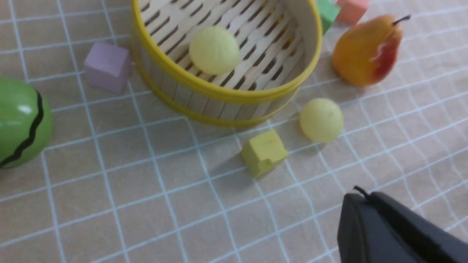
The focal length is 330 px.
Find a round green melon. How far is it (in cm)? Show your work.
Location: (22, 120)
Edges: (26, 83), (26, 162)
Size in the image = 162 - 83 = 79 px
Real size ≈ 6.7 cm
Distance from the camera = focal length * real size / size in the image = 330 * 6.7 / 79 = 28.0 cm
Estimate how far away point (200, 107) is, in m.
0.352
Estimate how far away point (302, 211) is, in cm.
36.4
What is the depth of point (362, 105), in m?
0.480
